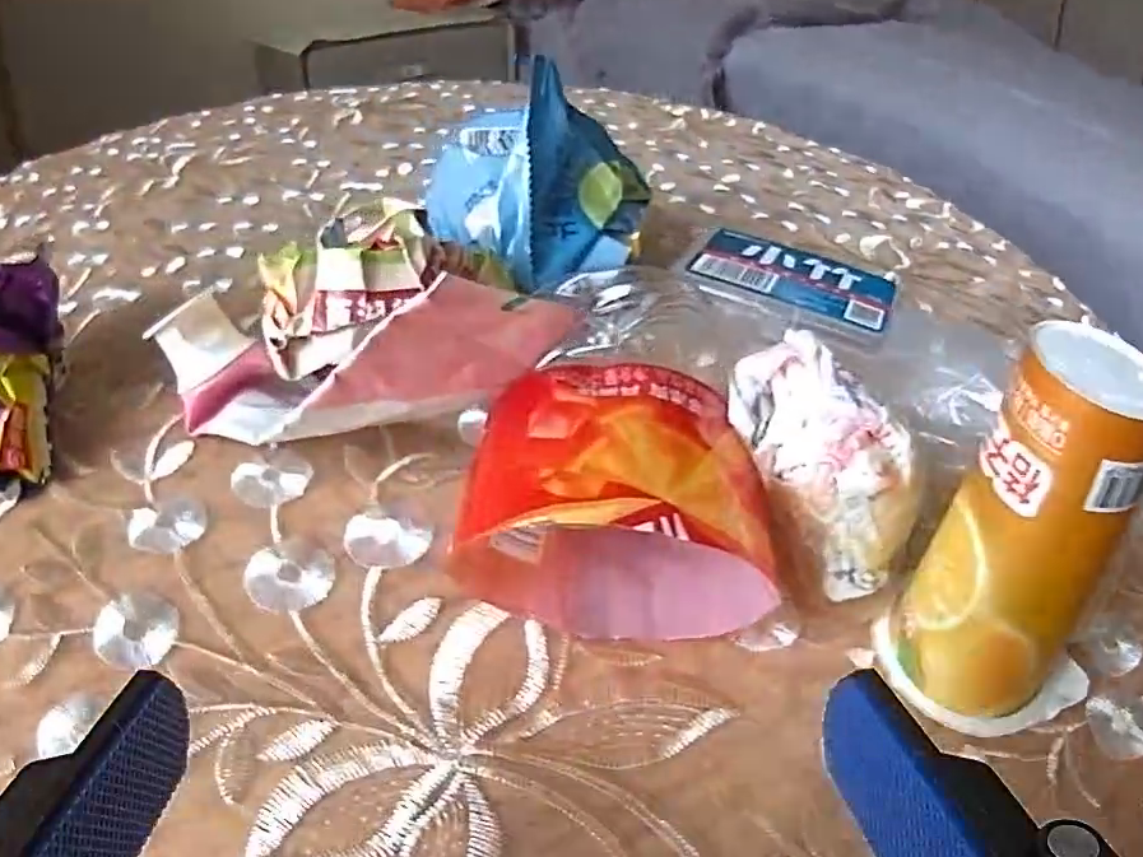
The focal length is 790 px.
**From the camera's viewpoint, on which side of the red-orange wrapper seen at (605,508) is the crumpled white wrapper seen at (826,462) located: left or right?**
right

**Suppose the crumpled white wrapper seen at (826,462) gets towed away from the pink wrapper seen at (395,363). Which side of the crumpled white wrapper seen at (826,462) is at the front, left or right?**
right

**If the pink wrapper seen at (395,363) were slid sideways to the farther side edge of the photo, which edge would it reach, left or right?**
right

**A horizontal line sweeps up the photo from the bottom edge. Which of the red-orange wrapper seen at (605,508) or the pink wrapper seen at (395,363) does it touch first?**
the red-orange wrapper

